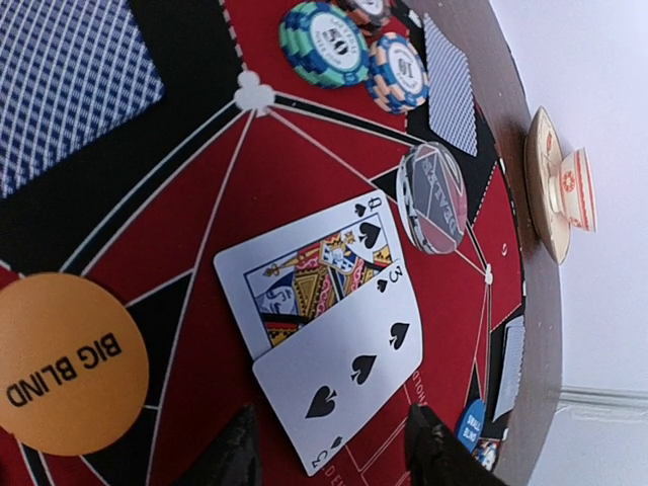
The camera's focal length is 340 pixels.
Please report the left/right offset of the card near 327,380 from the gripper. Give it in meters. left: 0.002
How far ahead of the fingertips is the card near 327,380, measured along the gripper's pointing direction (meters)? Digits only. 0.027
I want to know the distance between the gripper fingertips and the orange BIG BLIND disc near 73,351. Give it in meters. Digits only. 0.075
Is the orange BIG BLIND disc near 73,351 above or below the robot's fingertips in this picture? above
